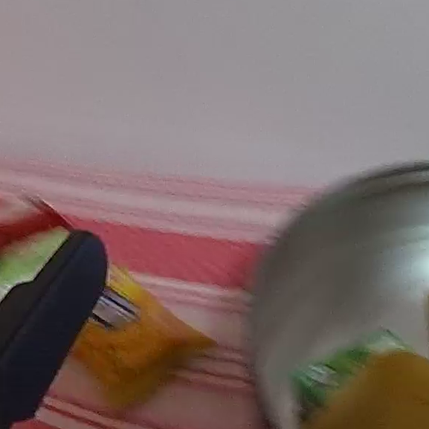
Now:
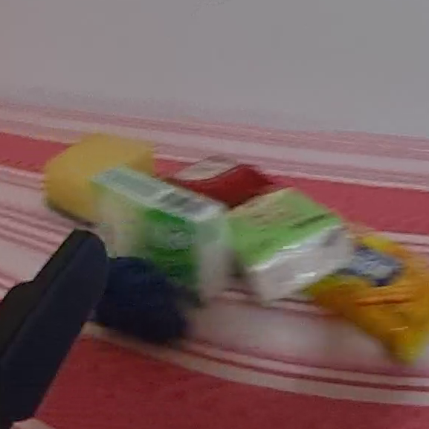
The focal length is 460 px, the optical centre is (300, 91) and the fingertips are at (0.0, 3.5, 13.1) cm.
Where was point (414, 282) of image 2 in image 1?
[140, 331]
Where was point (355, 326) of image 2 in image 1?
[86, 368]
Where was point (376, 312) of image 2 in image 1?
[100, 356]
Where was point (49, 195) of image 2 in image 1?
out of view
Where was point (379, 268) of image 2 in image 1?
[116, 313]
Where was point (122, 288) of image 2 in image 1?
out of view
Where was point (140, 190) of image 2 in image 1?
out of view
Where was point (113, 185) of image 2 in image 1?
out of view
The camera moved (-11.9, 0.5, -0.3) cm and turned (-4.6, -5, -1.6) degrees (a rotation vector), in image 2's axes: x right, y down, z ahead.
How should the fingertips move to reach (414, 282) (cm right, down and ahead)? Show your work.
Same point in image 1: (140, 331)
Lens distortion: too large to triangulate
Depth by eye ≈ 21.0 cm
Right of the camera ≈ 5.7 cm
Down from the camera ≈ 9.5 cm
Offset = (right, down, depth) - fingertips = (5.7, 9.5, 21.0) - (0.0, 3.5, 13.1) = (5.7, 6.0, 7.9) cm
If I closed now, would that point be between the fingertips? no
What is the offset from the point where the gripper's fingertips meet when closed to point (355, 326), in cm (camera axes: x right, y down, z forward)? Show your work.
Same point in image 1: (86, 368)
Lens distortion: too large to triangulate
Depth by eye ≈ 20.6 cm
Right of the camera ≈ 2.7 cm
Down from the camera ≈ 11.7 cm
Offset = (right, down, depth) - fingertips = (2.7, 11.7, 20.6) - (0.0, 3.5, 13.1) = (2.7, 8.2, 7.5) cm
If I closed now, would that point be between the fingertips? no
